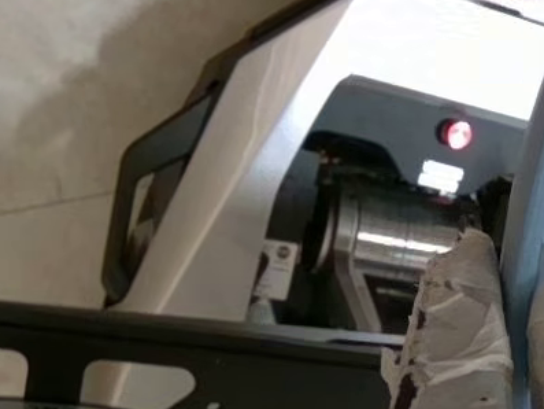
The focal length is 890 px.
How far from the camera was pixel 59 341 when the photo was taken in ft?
0.940

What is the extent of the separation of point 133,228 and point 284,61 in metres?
0.224

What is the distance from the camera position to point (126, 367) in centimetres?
29.6

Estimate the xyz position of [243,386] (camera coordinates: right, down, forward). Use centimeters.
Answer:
(-0.9, 5.9, 29.5)

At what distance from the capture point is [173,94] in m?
1.055

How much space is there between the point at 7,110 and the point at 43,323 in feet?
2.592

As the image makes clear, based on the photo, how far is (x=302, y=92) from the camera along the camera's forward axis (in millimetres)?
835

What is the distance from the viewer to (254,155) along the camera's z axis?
2.764 ft

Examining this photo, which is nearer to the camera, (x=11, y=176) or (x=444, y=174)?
(x=444, y=174)

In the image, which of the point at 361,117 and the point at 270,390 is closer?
the point at 270,390

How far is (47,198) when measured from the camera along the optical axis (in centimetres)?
107.4

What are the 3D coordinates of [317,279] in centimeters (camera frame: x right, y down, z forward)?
(4.9, 7.7, 93.1)

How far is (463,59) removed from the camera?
853mm

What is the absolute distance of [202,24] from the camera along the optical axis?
40.81 inches

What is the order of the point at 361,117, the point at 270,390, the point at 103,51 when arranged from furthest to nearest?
1. the point at 103,51
2. the point at 361,117
3. the point at 270,390

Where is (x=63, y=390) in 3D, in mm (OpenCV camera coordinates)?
(-63, 58, 289)

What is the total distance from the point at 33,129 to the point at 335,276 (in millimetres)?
376

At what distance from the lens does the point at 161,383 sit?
0.298 metres

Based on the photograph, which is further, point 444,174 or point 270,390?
point 444,174

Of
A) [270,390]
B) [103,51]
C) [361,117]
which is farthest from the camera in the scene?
[103,51]

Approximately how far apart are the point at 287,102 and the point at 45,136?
337mm

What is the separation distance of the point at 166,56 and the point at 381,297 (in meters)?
0.360

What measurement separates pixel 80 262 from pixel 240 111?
0.357m
